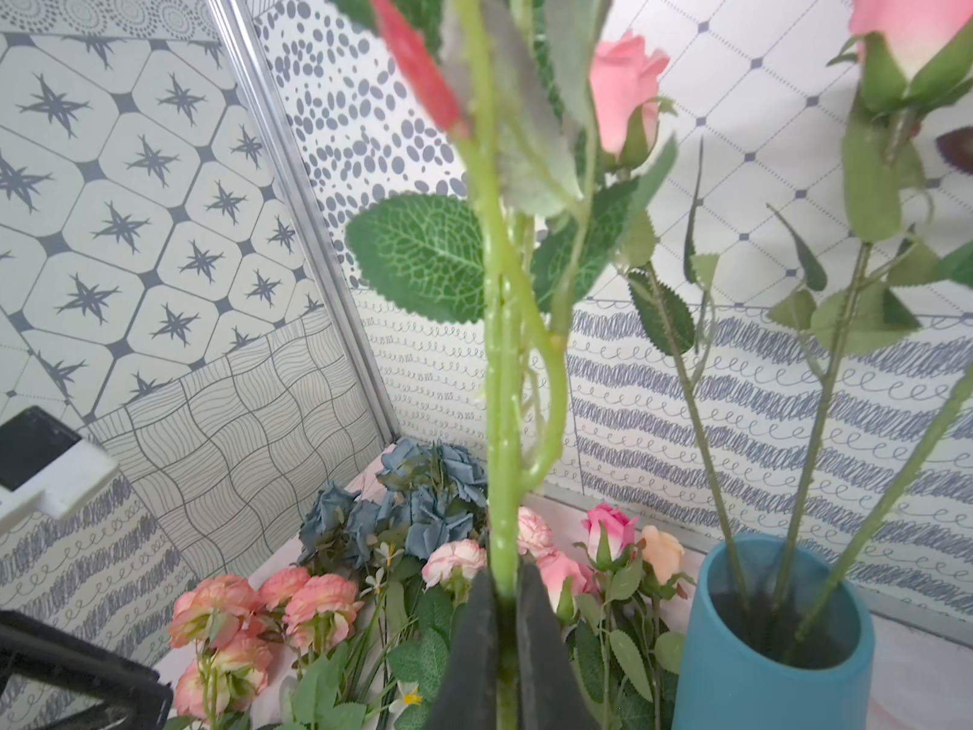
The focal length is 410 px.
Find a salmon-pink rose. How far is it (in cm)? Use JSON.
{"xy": [604, 518], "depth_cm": 40.4}
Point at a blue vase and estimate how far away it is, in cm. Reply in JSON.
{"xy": [742, 690], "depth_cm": 18.6}
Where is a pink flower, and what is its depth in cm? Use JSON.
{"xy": [624, 72], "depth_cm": 19.8}
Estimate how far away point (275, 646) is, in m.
0.450
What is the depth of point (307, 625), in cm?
42.2
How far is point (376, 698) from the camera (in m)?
0.377
